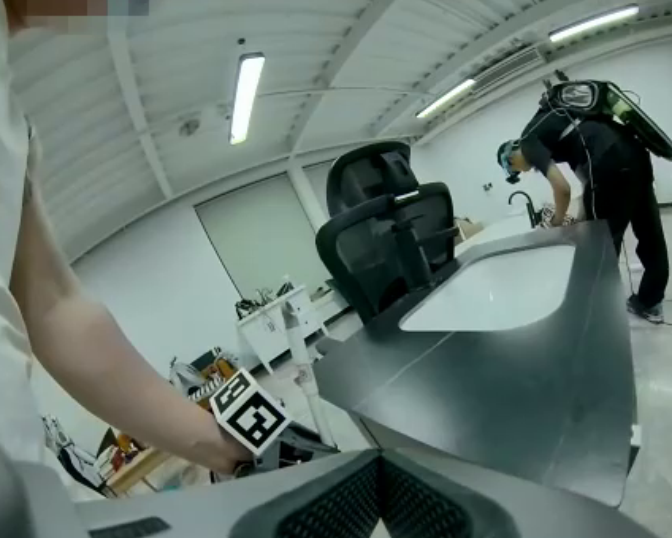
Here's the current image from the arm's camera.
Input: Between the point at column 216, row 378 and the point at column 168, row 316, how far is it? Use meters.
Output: 1.13 m
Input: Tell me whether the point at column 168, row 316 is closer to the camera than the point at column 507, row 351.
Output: nope
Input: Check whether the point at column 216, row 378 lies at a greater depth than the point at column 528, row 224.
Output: yep
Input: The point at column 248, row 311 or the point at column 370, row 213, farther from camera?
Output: the point at column 248, row 311
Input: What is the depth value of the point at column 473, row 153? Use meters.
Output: 4.34 m
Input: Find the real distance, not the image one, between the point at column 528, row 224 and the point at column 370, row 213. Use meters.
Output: 1.77 m
